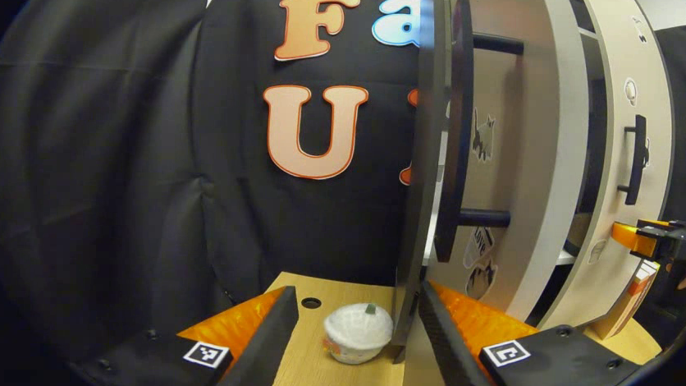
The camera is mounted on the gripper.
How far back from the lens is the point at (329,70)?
The point at (329,70) sits about 70.5 centimetres away.
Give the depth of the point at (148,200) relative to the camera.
59.8 centimetres.
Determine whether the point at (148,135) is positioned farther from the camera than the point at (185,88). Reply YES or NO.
NO
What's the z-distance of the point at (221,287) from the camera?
Around 87.8 centimetres.
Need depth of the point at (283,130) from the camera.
It's 78.1 centimetres away.
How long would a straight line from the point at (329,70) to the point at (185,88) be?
About 47.6 centimetres.
